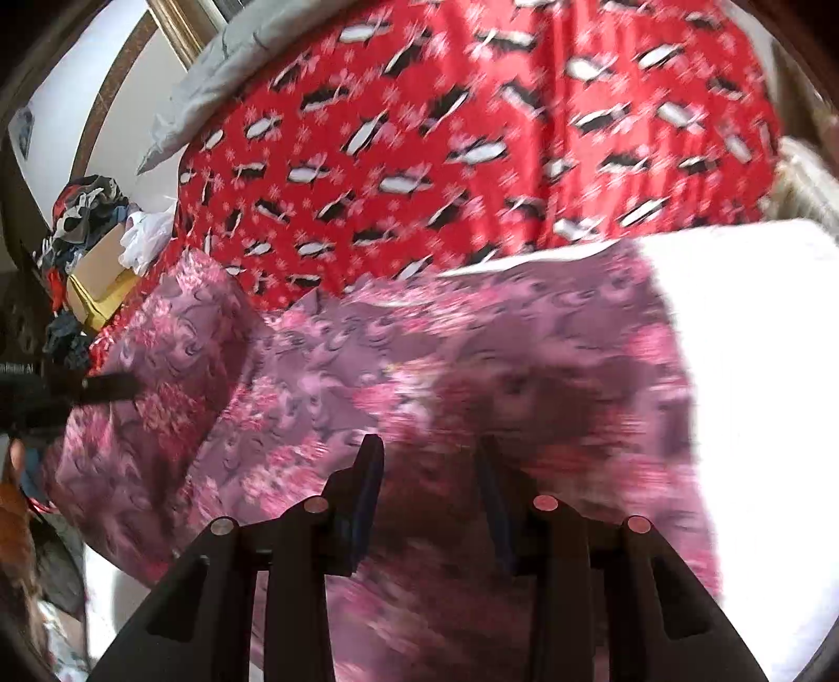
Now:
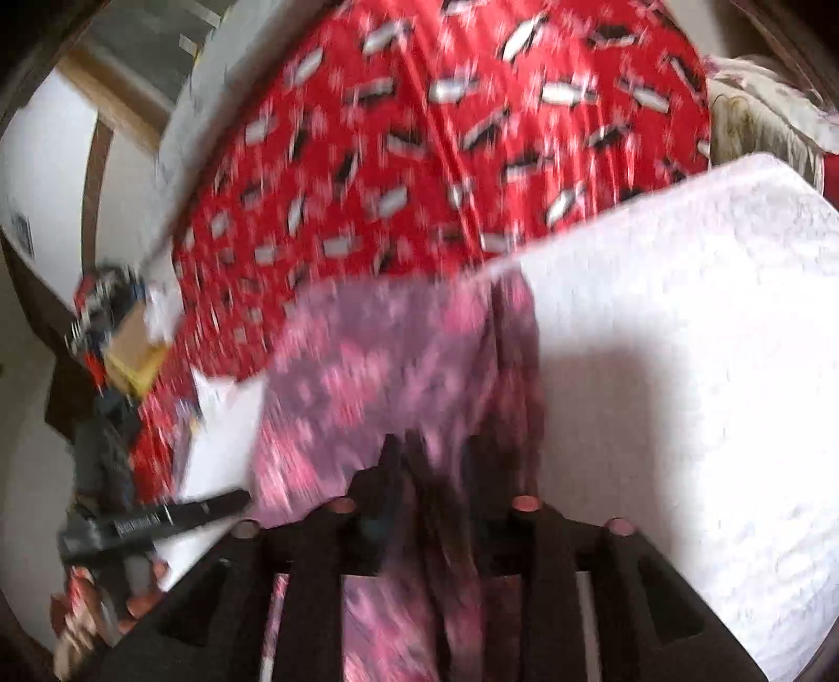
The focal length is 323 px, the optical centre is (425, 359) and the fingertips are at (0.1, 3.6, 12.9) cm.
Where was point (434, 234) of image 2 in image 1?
[514, 199]
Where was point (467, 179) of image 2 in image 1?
[569, 156]
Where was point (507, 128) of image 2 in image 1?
[621, 125]
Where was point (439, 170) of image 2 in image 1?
[547, 138]
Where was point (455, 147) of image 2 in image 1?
[569, 122]
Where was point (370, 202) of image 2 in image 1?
[460, 145]
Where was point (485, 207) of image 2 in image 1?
[574, 190]
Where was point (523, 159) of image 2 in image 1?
[623, 157]
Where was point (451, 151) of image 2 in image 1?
[565, 124]
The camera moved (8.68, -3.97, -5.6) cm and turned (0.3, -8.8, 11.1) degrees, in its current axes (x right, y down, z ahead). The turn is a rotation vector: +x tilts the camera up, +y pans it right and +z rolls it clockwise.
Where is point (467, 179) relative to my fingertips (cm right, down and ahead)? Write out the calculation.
In image 1: (569, 156)
Lens distortion: too large to triangulate
Depth by eye ~ 26.4 cm
Right of the camera ~ 3.9 cm
Down from the camera ~ -16.6 cm
From the fingertips = (right, down, depth) - fingertips = (3.9, -16.6, 26.4) - (0.1, 3.6, 12.9) = (3.8, -20.2, 13.5) cm
Between the fingers? no
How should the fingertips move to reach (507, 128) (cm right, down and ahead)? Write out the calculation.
In image 1: (621, 125)
Lens distortion: too large to triangulate
Depth by eye ~ 21.9 cm
Right of the camera ~ 7.1 cm
Down from the camera ~ -19.8 cm
From the fingertips = (right, down, depth) - fingertips = (7.1, -19.8, 21.9) - (0.1, 3.6, 12.9) = (7.0, -23.4, 9.0) cm
Between the fingers? no
